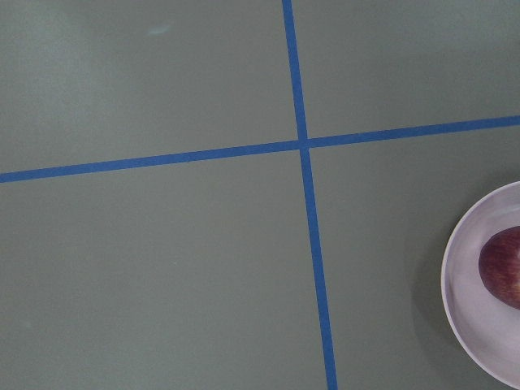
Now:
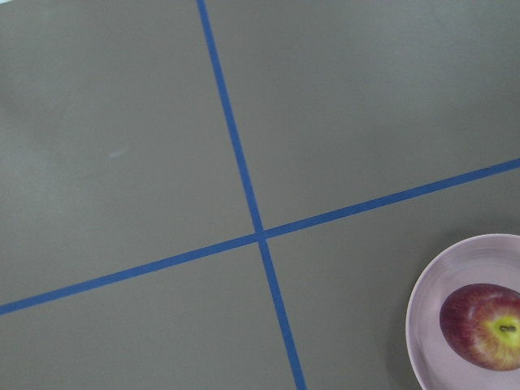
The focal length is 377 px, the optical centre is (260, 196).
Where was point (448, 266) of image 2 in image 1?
[497, 206]
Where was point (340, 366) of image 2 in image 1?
[365, 288]
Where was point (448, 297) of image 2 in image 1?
[493, 236]
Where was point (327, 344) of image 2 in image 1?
[355, 264]
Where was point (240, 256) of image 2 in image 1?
[279, 161]
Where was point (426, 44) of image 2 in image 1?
out of view
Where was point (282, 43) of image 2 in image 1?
out of view
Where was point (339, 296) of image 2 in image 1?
[376, 218]
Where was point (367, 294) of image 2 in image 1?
[406, 221]
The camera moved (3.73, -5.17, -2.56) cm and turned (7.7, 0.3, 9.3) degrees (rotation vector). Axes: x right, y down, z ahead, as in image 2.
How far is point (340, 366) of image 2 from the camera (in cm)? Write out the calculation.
Match in image 1: (365, 288)
Lens distortion: small
Without the rotation = (365, 288) rotated by (-7.7, -0.3, -9.3) degrees = (385, 324)
Parallax in x = 385 - 340 = 45 px
Pixels from centre = 385 - 260 = 125 px
Depth = (focal length * move right - pixels from centre * move ahead) / parallax = (377 * 3.73 - 125 * (-2.56)) / 45 = (1406.21 - (-320)) / 45 = 1726.21 / 45 = 38.4 cm
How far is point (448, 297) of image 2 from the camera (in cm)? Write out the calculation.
Match in image 1: (493, 236)
Lens distortion: small
Without the rotation = (493, 236) rotated by (-7.7, -0.3, -9.3) degrees = (502, 249)
Parallax in x = 502 - 448 = 54 px
Pixels from centre = 502 - 260 = 242 px
Depth = (focal length * move right - pixels from centre * move ahead) / parallax = (377 * 3.73 - 242 * (-2.56)) / 54 = (1406.21 - (-619.52)) / 54 = 2025.73 / 54 = 37.5 cm
